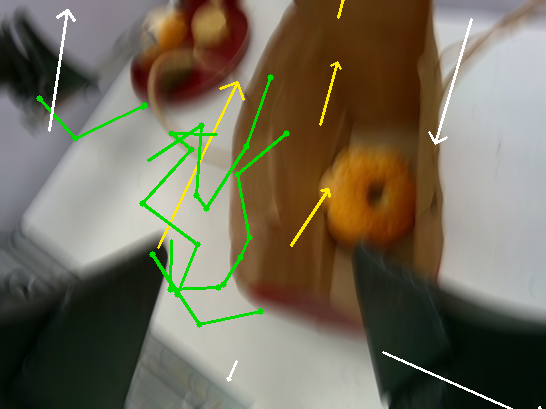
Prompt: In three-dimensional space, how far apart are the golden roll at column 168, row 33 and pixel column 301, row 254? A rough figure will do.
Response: ~64 centimeters

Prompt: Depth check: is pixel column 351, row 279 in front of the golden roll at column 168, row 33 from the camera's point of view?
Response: yep

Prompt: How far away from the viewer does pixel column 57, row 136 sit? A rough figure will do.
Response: ~79 centimeters

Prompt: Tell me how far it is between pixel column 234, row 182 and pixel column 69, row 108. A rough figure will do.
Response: ~72 centimeters

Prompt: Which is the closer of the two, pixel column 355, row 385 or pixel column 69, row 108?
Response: pixel column 355, row 385

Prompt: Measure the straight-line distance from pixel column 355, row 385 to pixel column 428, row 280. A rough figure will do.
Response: ~38 centimeters

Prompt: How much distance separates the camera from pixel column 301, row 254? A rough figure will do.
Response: ~39 centimeters

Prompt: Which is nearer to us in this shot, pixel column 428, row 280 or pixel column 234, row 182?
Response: pixel column 428, row 280

